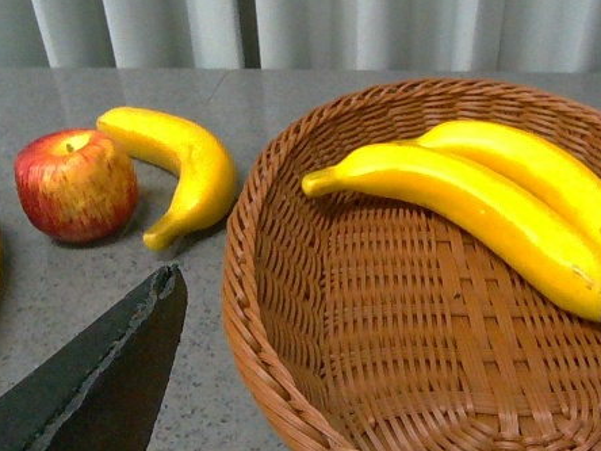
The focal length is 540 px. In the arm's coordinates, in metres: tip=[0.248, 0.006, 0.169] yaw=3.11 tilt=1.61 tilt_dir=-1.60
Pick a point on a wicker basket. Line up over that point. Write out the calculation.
Wicker basket: at (394, 351)
Going straight down, the gripper lands: below the picture
Offset right in the picture ≈ 0.013 m
Offset up in the picture ≈ 0.116 m
Picture right, in the arm's axes = (cos(yaw), sin(yaw)) = (cos(3.11), sin(3.11)) = (-1.000, 0.032)
Picture up, in the arm's axes = (-sin(yaw), cos(yaw)) = (-0.032, -1.000)
Move = offset right · picture right + offset up · picture up = 0.013 · (-1.000, 0.032) + 0.116 · (-0.032, -1.000) = (-0.017, -0.116) m
New position = tip + move = (0.248, 0.006) + (-0.017, -0.116) = (0.231, -0.110) m
Distance to move = √((-0.017)² + (-0.116)²) = 0.117 m
Lined up before moving (within 0.02 m)? 0.117 ≥ 0.02, so no
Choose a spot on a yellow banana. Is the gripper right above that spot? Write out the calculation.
Yellow banana: at (536, 163)
Going straight down, the gripper lands: below the picture
Offset right in the picture ≈ 0.115 m
Offset up in the picture ≈ 0.232 m
Picture right, in the arm's axes = (cos(yaw), sin(yaw)) = (cos(3.11), sin(3.11)) = (-1.000, 0.032)
Picture up, in the arm's axes = (-sin(yaw), cos(yaw)) = (-0.032, -1.000)
Move = offset right · picture right + offset up · picture up = 0.115 · (-1.000, 0.032) + 0.232 · (-0.032, -1.000) = (-0.122, -0.228) m
New position = tip + move = (0.248, 0.006) + (-0.122, -0.228) = (0.126, -0.222) m
Distance to move = √((-0.122)² + (-0.228)²) = 0.259 m
Lined up (within 0.02 m)? 0.259 ≥ 0.02, so no
